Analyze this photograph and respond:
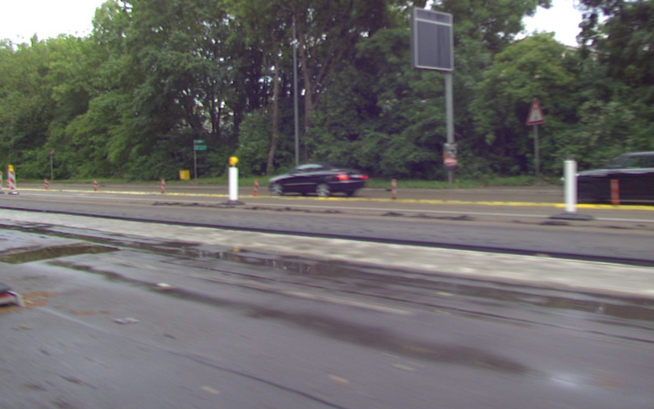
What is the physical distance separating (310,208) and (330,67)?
885 inches

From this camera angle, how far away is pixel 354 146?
102 feet

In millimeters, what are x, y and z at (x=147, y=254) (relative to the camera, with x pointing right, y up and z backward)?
(-3050, -814, -10472)

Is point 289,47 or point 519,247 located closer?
point 519,247

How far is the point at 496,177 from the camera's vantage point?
2636cm

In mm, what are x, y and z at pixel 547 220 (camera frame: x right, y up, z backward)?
(4360, -298, -11838)

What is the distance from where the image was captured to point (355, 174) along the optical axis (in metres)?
22.5

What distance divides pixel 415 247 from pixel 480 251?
3.74 ft

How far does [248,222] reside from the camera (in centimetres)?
1452

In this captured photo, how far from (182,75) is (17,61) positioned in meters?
33.8

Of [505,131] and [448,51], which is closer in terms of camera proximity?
[448,51]

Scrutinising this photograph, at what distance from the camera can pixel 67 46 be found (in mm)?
66481

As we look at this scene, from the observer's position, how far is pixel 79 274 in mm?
58446

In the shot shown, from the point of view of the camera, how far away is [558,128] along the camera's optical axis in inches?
962

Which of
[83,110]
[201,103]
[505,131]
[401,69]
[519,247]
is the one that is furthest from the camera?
[83,110]

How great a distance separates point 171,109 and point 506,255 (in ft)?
120

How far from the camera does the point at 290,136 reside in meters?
39.3

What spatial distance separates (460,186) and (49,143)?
185 ft

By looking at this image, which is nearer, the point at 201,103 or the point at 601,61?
the point at 601,61

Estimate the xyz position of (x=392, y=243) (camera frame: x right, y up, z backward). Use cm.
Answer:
(115, -66, -1055)

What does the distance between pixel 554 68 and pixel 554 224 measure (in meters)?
14.6

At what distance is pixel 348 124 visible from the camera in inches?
1311

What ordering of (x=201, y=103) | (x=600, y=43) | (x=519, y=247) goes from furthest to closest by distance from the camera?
(x=201, y=103)
(x=600, y=43)
(x=519, y=247)
